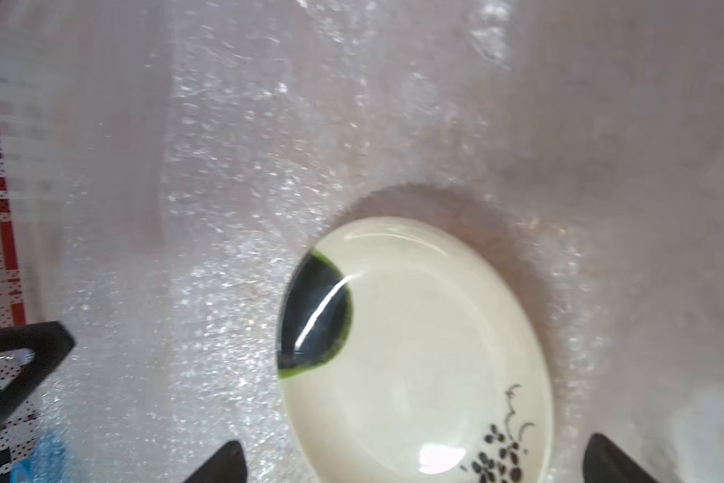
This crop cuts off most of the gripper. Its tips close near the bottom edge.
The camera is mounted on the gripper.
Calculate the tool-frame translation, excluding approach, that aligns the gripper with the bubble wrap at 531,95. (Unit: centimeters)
It's 5.0 centimeters to the right and 7.8 centimeters up.
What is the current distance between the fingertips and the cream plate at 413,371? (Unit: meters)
About 0.090 meters from the cream plate at 413,371.
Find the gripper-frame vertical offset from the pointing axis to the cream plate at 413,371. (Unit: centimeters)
Shift 4.2 centimeters down.
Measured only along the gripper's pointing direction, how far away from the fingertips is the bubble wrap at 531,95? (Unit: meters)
Around 0.100 meters to go.
